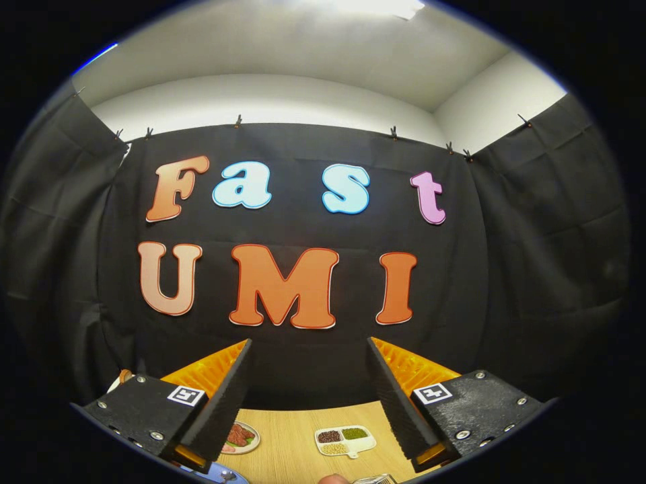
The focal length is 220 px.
<question>Along the viewing direction, how far away is the spot at [359, 188]?
a. 0.166 m b. 1.677 m c. 0.775 m d. 0.358 m</question>
<answer>c</answer>
<question>Along the viewing direction, how far away is the spot at [481, 357]?
a. 0.348 m b. 0.689 m</question>
<answer>b</answer>
<question>Along the viewing direction, how far away is the spot at [365, 111]?
a. 1.167 m b. 1.728 m c. 2.558 m d. 3.788 m</question>
<answer>a</answer>
<question>Along the viewing direction, how far away is the spot at [407, 113]?
a. 2.384 m b. 1.251 m</question>
<answer>b</answer>
<question>Along the viewing direction, how far away is the spot at [339, 124]?
a. 0.731 m b. 1.089 m</question>
<answer>b</answer>
<question>Along the viewing direction, how far away is the spot at [363, 284]?
a. 1.463 m b. 1.015 m c. 0.488 m d. 0.704 m</question>
<answer>d</answer>
<question>If I'm looking through this camera, how far away is the spot at [342, 111]?
a. 9.199 m b. 1.126 m c. 4.568 m d. 2.268 m</question>
<answer>b</answer>
<question>need distance the spot at [339, 124] to the spot at [365, 111]
a. 0.392 m b. 0.280 m c. 0.142 m d. 0.200 m</question>
<answer>b</answer>
